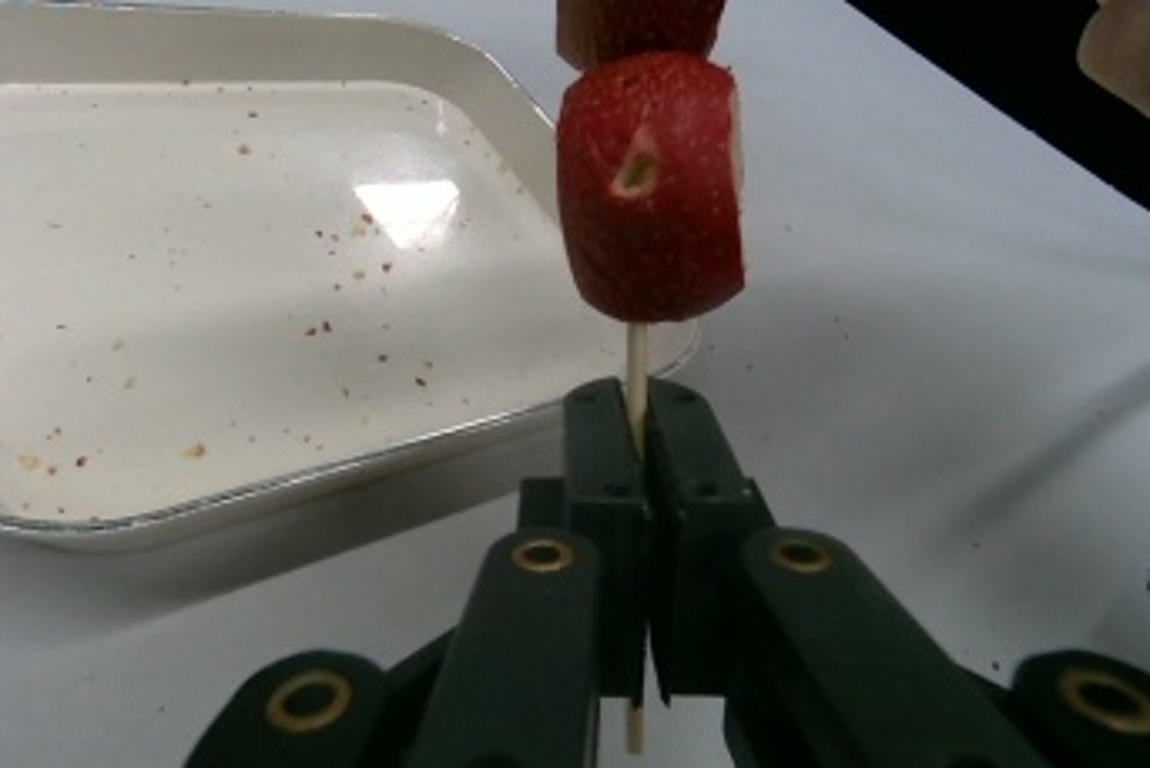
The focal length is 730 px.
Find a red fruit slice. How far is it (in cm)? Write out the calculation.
Pixel: (648, 152)
Edges: (644, 55), (653, 320)
Apparent size = √((653 - 644)² + (320 - 55)²) = 265 px
Real size ≈ 2.9 cm
Distance = focal length · real size / apparent size = 730 · 2.9 / 265 = 8.0 cm
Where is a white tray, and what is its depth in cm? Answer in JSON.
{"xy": [219, 303], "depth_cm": 14.8}
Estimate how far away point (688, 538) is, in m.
0.07
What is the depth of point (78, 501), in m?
0.12
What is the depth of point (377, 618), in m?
0.12
